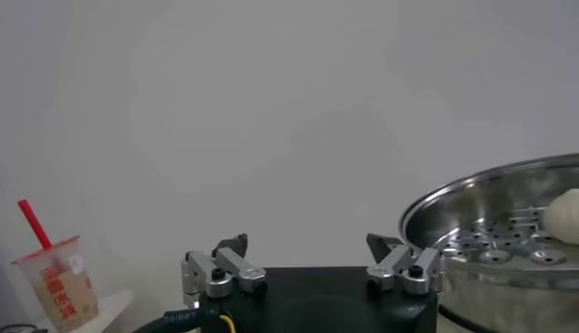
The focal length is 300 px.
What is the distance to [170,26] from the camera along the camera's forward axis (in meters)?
0.571

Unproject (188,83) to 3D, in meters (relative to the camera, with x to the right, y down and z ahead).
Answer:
(-0.205, -0.169, 0.585)

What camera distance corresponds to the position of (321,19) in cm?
57.7

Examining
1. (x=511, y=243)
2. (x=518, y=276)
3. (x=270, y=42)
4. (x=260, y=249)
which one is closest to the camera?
(x=518, y=276)

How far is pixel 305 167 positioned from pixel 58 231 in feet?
1.726

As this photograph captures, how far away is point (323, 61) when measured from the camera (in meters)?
0.586

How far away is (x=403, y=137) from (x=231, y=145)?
0.352 meters

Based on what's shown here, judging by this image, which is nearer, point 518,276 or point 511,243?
point 518,276

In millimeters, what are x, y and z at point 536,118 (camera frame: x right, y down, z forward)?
(512, -105, 615)

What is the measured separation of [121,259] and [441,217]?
619 mm

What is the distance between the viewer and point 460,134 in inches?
24.05

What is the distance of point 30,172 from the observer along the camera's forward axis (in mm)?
593

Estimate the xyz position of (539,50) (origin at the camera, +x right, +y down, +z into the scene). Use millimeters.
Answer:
(504, -242, 599)

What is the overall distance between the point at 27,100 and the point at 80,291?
15.24 inches

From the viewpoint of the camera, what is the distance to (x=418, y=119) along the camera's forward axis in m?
0.604

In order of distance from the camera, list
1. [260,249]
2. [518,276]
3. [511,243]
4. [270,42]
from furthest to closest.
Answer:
[260,249]
[270,42]
[511,243]
[518,276]

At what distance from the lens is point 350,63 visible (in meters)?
0.588

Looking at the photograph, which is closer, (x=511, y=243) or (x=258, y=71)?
(x=511, y=243)

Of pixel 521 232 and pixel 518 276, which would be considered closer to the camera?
pixel 518 276

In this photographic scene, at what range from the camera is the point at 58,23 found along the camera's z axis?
0.562 metres

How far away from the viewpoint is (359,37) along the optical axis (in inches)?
22.94

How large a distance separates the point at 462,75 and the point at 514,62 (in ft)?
0.361

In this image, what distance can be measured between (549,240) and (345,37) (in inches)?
18.21
